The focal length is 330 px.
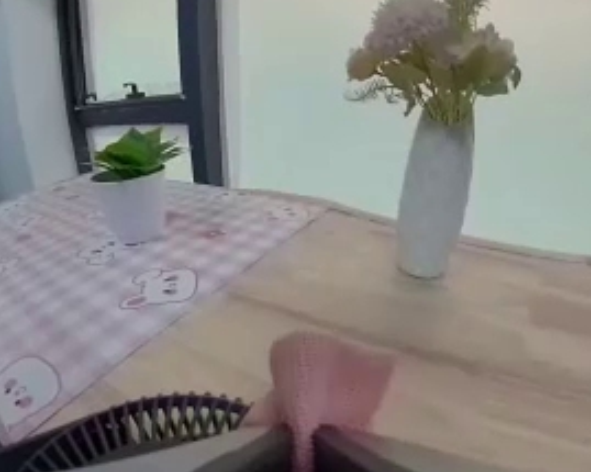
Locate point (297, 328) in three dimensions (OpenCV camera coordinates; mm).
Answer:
(2, 85, 296)

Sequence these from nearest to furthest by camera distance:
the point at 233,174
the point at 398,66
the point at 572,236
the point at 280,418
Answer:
the point at 280,418 → the point at 398,66 → the point at 572,236 → the point at 233,174

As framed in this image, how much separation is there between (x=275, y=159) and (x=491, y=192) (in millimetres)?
690

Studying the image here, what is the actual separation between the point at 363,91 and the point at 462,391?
0.337 meters

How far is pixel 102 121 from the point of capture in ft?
4.698

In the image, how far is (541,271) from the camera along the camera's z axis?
0.385 metres

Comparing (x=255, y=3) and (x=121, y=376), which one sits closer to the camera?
(x=121, y=376)

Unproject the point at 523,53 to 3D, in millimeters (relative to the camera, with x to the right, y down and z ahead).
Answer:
(542, -450, 658)

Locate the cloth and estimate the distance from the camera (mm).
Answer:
[321,385], 107 mm

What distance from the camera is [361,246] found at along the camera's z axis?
45.0 cm

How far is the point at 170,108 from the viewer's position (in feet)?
3.833

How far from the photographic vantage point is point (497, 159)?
0.779m

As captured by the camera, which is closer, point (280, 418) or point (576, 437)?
point (280, 418)

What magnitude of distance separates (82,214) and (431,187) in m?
0.616

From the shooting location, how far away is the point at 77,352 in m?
0.258

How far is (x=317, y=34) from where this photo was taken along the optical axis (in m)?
0.909

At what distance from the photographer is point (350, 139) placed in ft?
3.215

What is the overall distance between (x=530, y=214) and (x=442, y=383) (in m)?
0.766
